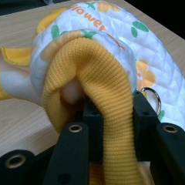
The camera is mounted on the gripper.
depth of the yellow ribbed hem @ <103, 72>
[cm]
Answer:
7.9 centimetres.
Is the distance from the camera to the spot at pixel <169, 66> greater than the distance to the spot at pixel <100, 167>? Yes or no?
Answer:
Yes.
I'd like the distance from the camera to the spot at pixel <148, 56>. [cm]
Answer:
12.7 centimetres.
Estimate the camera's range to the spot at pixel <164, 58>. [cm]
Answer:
12.9 centimetres.
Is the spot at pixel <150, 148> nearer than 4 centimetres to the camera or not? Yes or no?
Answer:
No.
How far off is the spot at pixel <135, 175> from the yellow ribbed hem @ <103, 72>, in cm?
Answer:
5.0 centimetres.
